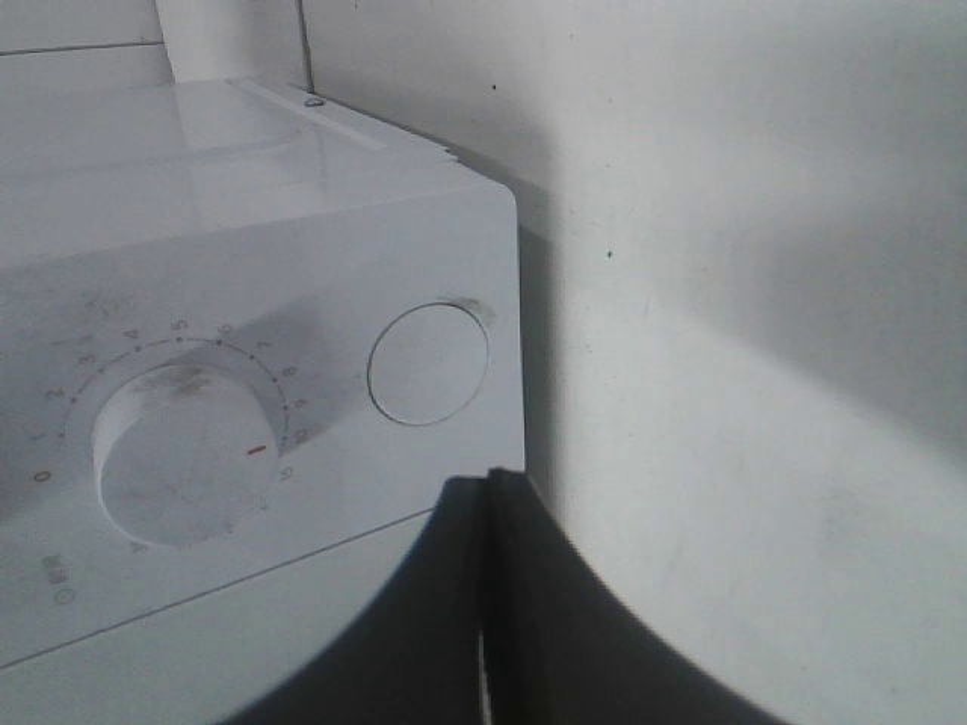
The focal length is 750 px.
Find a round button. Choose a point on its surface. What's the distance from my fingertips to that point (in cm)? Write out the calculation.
Where the fingertips would meet: at (485, 528), depth ≈ 12.0 cm
Round button: at (428, 364), depth ≈ 20.5 cm
Ahead = object depth - fingertip depth = 20.5 - 12.0 = 8.5 cm
Right of the fingertips ≈ -1.5 cm
Down from the fingertips ≈ -2.3 cm
Distance = √(ahead² + right² + down²) = √(8.5² + (-1.5)² + (-2.3)²) = 8.9 cm
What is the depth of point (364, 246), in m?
0.19
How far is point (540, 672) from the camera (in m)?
0.07
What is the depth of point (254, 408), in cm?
17.2
